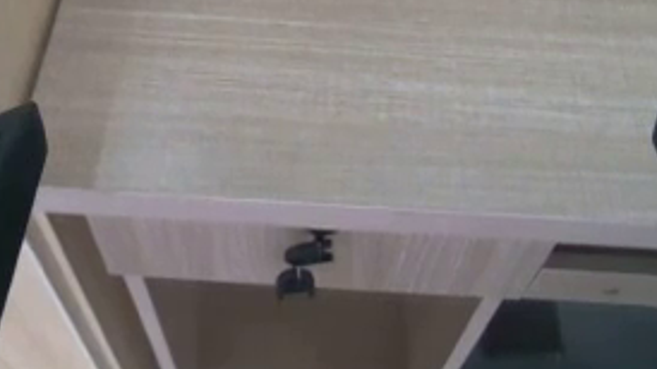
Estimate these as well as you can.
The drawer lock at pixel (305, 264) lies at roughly 45 cm from the camera.
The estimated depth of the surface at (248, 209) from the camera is 41 cm.
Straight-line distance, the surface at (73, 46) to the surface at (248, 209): 15 cm.
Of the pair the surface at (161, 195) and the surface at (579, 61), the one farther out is the surface at (579, 61).
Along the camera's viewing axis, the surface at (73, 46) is 45 cm out.
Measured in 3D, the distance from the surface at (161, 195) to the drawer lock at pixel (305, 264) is 9 cm.
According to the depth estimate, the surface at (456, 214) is 41 cm from the camera.
